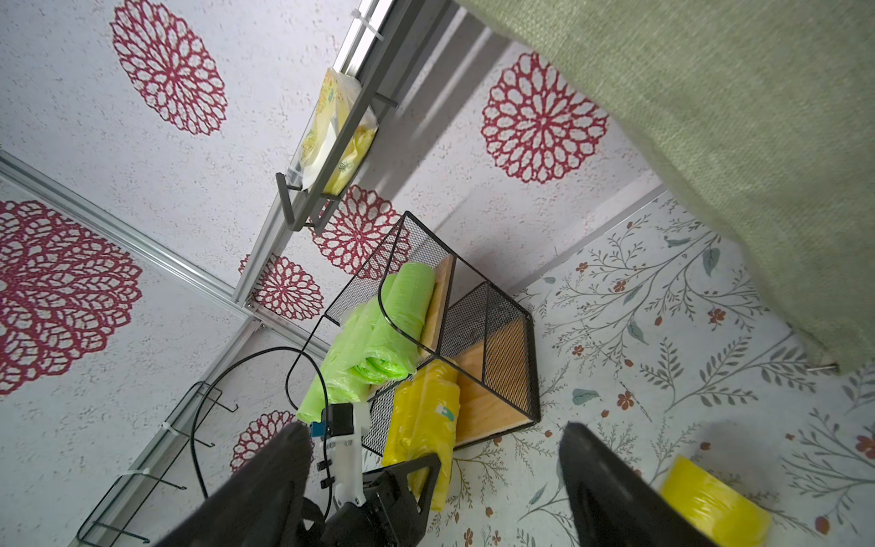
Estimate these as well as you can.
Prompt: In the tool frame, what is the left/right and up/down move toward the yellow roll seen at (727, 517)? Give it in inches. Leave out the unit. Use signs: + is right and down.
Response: (+6.9, +4.6)

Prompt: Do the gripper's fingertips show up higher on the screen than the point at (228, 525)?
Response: yes

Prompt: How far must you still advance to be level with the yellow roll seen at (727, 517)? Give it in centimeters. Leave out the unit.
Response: 4.0

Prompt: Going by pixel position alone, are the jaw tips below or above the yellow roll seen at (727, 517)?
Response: above

